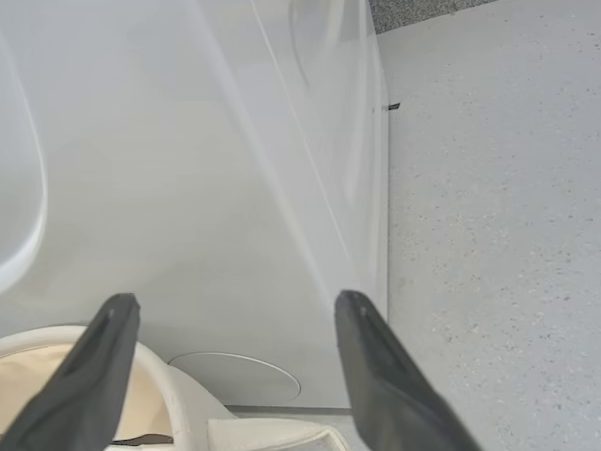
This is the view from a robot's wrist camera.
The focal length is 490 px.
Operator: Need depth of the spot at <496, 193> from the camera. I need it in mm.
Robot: 552
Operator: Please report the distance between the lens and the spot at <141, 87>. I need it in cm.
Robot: 17.6
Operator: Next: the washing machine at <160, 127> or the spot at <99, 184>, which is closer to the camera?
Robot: washing machine at <160, 127>
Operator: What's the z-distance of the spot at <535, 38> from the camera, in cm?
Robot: 70.4
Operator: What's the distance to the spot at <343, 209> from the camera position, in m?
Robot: 0.323
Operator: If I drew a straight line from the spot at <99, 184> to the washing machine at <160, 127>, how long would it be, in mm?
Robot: 52
